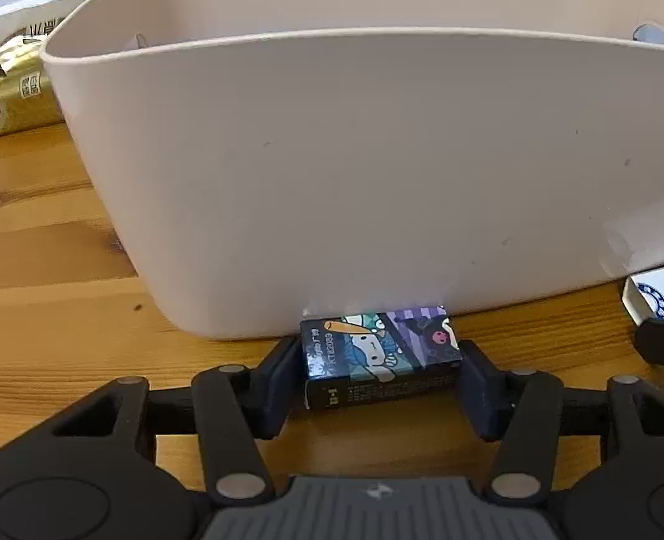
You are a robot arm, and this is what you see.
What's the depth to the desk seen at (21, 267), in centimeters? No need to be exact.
22 cm.
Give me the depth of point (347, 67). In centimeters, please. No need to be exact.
Point (347, 67) sits about 9 cm away.
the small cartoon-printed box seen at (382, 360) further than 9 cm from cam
yes
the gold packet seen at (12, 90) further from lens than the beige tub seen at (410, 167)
yes
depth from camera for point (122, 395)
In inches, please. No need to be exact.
Approximately 4 in.
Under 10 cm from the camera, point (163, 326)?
no
